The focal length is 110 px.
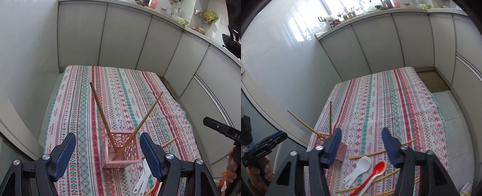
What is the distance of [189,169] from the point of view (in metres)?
0.061

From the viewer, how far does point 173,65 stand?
1.153m

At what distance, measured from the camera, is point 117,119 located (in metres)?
0.401

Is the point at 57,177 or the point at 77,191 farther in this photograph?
the point at 77,191

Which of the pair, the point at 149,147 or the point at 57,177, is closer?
the point at 57,177

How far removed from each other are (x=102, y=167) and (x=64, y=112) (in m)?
0.228

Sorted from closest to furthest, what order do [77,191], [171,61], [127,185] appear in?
[77,191] → [127,185] → [171,61]

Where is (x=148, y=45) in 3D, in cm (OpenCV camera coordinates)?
(28.9, -53.0, 100.8)

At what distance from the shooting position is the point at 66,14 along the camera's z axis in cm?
64.5

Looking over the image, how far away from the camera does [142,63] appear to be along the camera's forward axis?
3.781 ft

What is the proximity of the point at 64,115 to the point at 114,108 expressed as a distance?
0.639 feet

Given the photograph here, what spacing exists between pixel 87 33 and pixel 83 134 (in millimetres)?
858

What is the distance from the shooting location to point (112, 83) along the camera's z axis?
0.553 m

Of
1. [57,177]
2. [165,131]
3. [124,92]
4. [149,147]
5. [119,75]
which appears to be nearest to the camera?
[57,177]

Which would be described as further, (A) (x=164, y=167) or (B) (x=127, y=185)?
(B) (x=127, y=185)

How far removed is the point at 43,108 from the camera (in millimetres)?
635

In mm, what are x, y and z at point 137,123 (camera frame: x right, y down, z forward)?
(65, 92, 407)

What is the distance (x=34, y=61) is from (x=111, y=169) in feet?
2.107

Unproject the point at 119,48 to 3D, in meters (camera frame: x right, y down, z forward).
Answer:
(0.000, -0.472, 0.988)

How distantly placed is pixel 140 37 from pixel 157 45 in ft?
0.695

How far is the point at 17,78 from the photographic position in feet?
1.049

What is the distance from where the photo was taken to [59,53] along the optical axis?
887mm

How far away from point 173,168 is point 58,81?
3.700 feet
